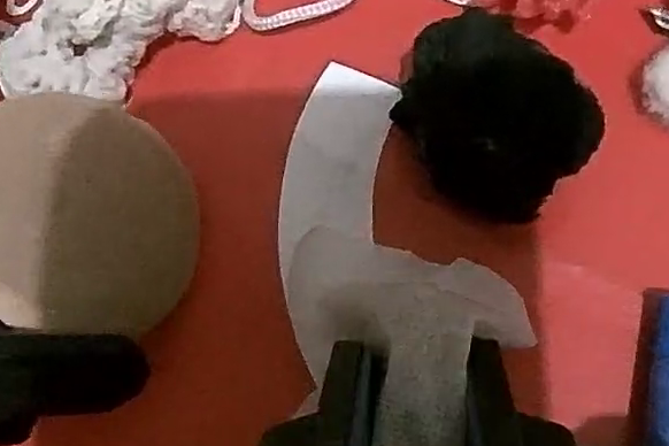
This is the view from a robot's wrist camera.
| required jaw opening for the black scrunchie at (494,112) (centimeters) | 3.7 |
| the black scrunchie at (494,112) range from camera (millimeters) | 119 |
